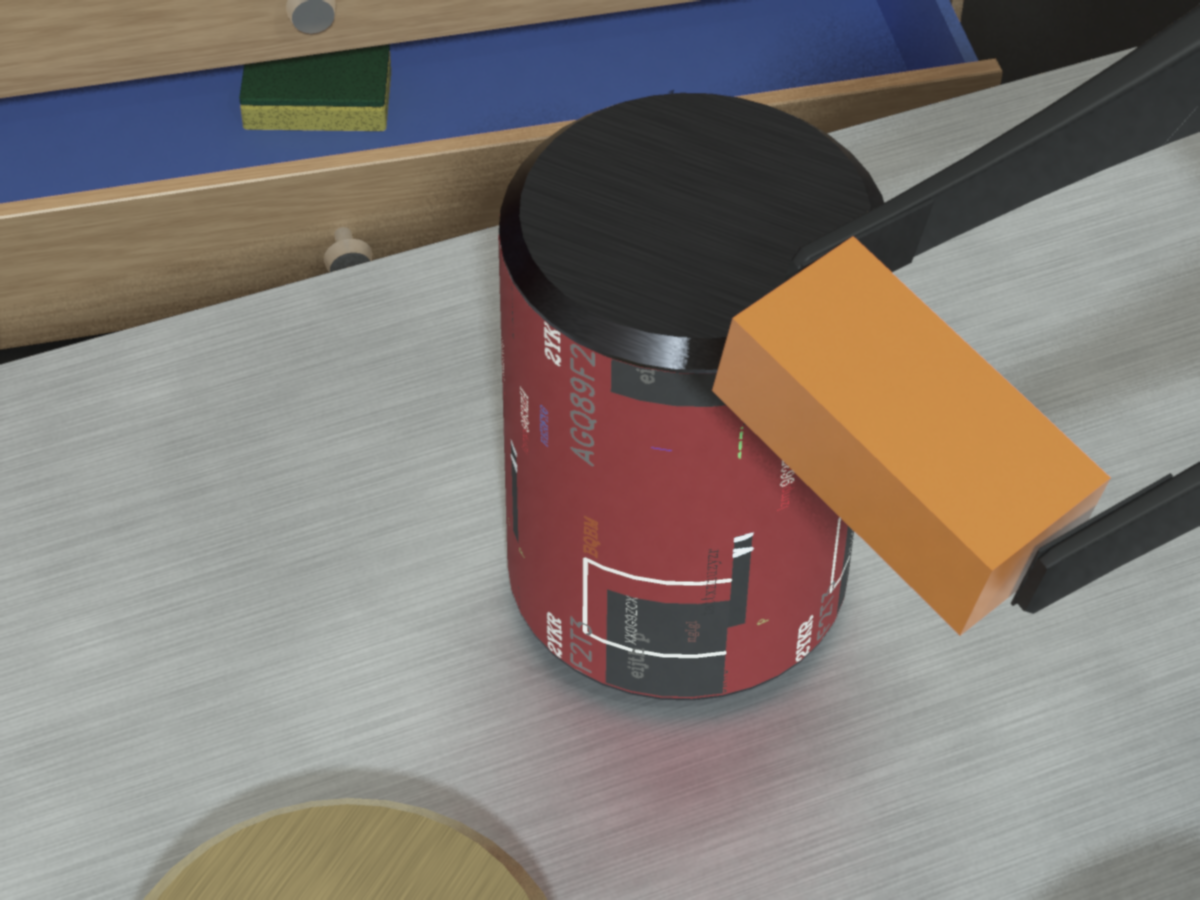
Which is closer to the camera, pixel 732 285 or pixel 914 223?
pixel 914 223

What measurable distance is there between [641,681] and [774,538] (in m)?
0.050

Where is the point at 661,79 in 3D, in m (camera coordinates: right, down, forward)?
(0.039, -0.235, 1.682)

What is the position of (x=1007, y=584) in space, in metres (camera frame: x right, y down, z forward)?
(0.059, 0.020, 0.387)

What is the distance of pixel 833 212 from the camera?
19.60 inches

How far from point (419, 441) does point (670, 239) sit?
5.14 inches

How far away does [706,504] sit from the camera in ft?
1.658

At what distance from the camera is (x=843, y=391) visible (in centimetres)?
38.7

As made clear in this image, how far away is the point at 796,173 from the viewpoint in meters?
0.505

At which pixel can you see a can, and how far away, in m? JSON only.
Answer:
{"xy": [629, 411], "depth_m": 0.488}

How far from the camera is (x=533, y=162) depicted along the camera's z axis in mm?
507

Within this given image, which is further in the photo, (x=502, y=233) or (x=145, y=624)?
(x=145, y=624)

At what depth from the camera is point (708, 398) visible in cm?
48.2

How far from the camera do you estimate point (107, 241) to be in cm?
148.2

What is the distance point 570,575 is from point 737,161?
0.299ft

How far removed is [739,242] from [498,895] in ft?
0.421

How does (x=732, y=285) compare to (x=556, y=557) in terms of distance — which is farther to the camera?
(x=556, y=557)

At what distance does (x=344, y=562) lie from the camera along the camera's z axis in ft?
1.910
